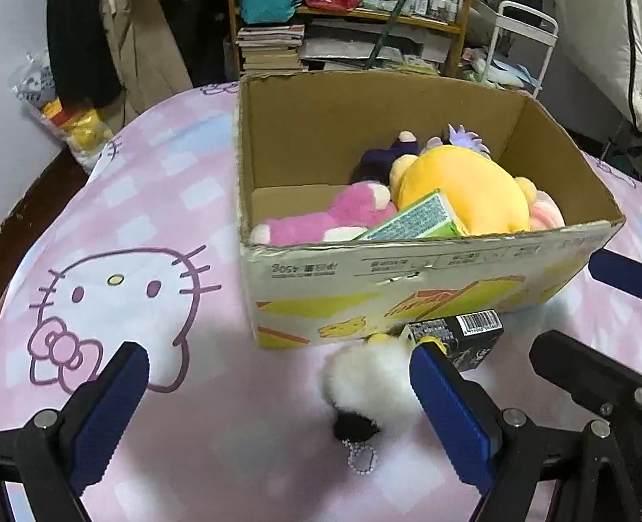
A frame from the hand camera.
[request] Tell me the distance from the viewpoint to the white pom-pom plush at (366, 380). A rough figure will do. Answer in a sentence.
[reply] Measured from the camera, the white pom-pom plush at (366, 380) is 163 millimeters away.
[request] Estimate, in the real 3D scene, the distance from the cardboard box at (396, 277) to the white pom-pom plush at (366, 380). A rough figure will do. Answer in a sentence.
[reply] A straight line from the cardboard box at (396, 277) to the white pom-pom plush at (366, 380) would be 54 millimeters long.
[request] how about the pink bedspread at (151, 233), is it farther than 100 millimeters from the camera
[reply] Yep
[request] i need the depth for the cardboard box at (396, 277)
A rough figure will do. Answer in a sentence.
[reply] As far as I can tell, the cardboard box at (396, 277) is 152 millimeters from the camera.
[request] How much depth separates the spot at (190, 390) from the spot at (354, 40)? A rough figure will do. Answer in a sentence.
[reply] Relative to the spot at (190, 390), the spot at (354, 40) is further back by 700 millimeters.
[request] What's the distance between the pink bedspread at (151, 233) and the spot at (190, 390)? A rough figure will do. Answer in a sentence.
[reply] The Euclidean distance from the pink bedspread at (151, 233) to the spot at (190, 390) measures 146 millimeters.
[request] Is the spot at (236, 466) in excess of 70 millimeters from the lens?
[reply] Yep
